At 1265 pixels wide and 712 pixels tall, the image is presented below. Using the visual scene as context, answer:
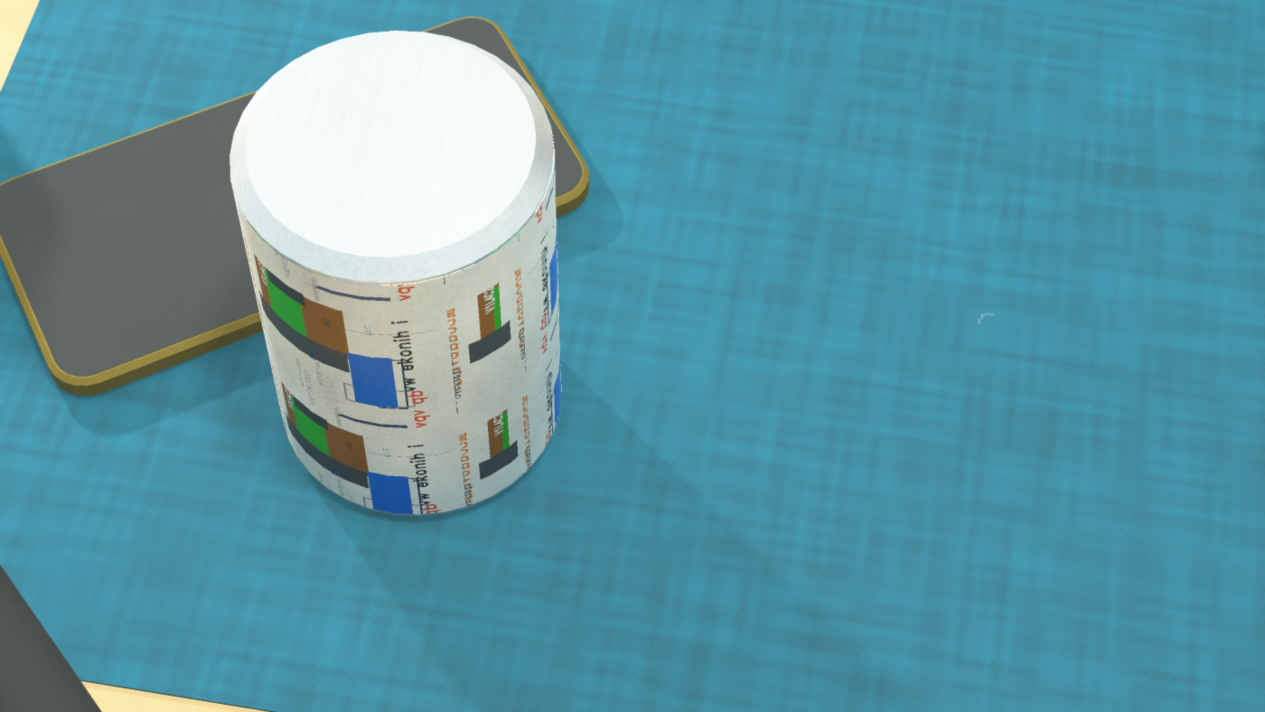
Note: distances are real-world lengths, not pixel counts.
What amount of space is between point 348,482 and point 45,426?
0.088 meters

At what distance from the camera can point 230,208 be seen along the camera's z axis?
0.637m

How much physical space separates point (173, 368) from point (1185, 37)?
31.4 centimetres

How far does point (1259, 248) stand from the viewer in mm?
643

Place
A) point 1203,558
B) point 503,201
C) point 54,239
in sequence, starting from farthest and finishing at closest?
1. point 54,239
2. point 1203,558
3. point 503,201

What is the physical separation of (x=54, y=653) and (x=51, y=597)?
132 millimetres

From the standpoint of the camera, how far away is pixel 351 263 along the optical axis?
0.503m

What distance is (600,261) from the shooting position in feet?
2.095

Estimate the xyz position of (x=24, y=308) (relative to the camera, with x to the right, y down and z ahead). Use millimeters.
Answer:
(-164, -13, 619)

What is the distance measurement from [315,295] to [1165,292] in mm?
250

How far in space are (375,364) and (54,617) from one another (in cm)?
11.6

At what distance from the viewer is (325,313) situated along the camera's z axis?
0.518 metres

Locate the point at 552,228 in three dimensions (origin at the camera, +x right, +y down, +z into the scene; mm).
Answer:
(-19, -30, 537)

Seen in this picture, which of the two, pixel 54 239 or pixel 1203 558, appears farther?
pixel 54 239

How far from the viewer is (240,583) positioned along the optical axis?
0.581m

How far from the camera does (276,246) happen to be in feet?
1.666

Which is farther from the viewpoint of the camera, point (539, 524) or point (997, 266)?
point (997, 266)

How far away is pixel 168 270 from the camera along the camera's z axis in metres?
0.625

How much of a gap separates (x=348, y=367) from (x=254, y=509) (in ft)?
0.252

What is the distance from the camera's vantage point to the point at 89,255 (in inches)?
24.72

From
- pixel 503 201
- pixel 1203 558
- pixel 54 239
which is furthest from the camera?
pixel 54 239

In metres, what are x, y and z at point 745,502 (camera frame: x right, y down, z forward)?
(0.029, 0.038, 0.595)

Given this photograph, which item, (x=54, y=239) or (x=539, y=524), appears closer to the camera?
(x=539, y=524)
